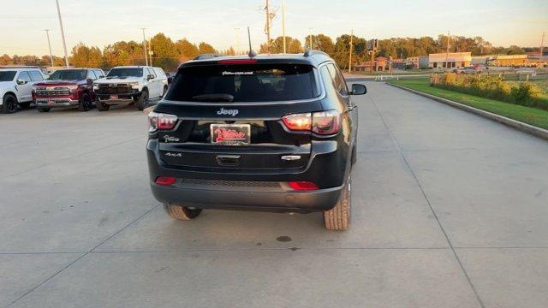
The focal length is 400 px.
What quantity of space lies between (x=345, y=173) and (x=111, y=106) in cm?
1909

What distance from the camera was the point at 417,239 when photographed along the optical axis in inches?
154

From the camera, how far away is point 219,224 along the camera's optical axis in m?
4.46

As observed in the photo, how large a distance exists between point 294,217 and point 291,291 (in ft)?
5.04

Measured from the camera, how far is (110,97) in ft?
54.9

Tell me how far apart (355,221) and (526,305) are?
1858mm

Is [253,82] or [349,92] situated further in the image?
[349,92]

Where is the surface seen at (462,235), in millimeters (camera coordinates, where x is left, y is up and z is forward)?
(-1859, -805, 3965)

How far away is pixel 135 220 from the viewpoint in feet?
15.3

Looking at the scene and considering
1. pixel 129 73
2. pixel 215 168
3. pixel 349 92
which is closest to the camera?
pixel 215 168

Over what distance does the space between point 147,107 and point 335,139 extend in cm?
1584

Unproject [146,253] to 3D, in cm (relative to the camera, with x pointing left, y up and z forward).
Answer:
(120, -94, 380)

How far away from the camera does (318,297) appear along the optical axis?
3.00 m

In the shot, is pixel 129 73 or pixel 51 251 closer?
pixel 51 251

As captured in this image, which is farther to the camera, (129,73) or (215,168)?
(129,73)

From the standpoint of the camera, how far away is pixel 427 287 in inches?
121

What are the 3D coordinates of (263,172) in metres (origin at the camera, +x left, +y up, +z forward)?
(0.09, -0.15, 3.38)

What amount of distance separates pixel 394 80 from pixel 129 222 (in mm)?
40381

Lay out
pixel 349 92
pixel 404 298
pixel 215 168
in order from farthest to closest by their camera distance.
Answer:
pixel 349 92 → pixel 215 168 → pixel 404 298

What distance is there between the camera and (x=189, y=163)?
3.59 metres

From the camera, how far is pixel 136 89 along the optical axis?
55.0 feet

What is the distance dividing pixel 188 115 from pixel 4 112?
708 inches

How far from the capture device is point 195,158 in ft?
11.6
